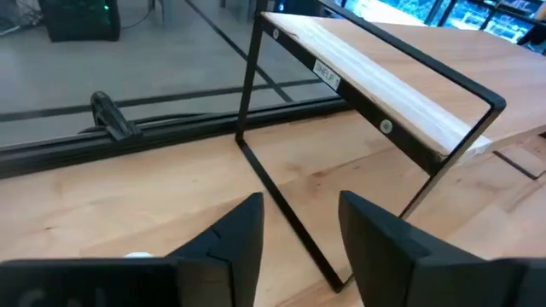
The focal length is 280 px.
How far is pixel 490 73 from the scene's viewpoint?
0.26 meters

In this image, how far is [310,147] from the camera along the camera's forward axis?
14.28 inches

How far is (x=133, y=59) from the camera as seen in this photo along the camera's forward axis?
2.09 metres

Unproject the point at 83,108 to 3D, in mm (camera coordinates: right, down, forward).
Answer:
(-1096, -270, 1559)

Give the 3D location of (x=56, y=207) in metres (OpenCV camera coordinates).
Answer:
(-0.183, 0.043, 0.228)

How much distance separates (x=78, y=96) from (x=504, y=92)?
1982mm

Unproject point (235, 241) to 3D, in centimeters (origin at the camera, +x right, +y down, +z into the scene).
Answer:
(-1.0, 2.1, 6.7)

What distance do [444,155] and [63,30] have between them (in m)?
2.71

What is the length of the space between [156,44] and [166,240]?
99.78 inches

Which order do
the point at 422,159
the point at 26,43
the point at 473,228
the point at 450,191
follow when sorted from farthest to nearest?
the point at 26,43 > the point at 450,191 > the point at 473,228 > the point at 422,159

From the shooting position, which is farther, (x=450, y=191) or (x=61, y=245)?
(x=450, y=191)

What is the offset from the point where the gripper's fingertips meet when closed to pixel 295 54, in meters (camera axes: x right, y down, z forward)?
(0.005, -0.098, 0.105)

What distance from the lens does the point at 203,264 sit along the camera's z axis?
4.5 cm

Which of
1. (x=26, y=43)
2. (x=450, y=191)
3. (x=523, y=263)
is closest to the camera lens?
(x=523, y=263)

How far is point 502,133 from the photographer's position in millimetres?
166

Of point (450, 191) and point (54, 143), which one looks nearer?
point (54, 143)

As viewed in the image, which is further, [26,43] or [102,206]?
[26,43]

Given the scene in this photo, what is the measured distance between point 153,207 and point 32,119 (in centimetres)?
166.4

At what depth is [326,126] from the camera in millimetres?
407

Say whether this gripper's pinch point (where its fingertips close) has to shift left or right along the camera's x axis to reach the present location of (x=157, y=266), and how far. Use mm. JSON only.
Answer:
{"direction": "left", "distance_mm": 25}

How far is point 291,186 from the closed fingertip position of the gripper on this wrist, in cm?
19.4

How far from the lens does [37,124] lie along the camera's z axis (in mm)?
1398

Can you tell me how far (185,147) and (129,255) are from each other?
0.453ft

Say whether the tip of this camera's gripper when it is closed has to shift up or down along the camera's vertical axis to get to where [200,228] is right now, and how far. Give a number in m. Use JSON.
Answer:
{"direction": "down", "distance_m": 0.045}

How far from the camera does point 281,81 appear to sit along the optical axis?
7.559 feet

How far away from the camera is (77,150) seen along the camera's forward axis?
26.0 cm

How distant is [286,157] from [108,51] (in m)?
2.33
